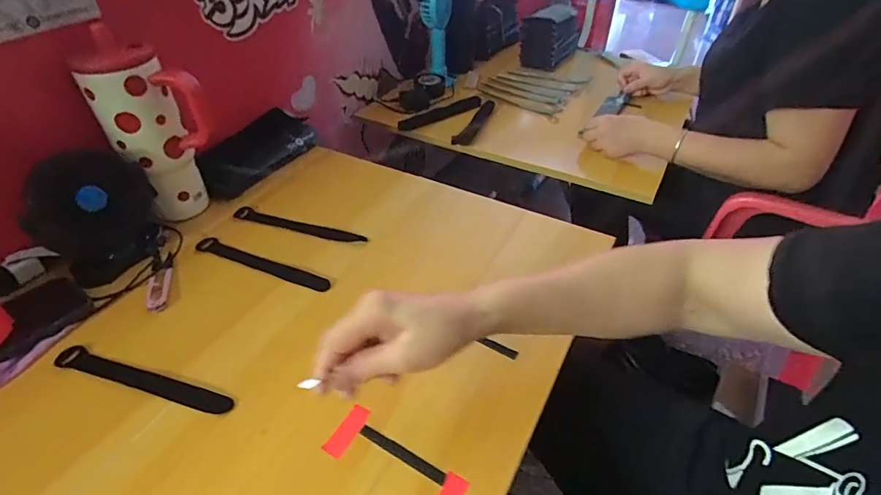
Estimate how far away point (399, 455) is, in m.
0.383
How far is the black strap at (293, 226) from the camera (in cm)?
61.1
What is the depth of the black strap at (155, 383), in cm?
43.1
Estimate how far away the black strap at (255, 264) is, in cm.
55.7
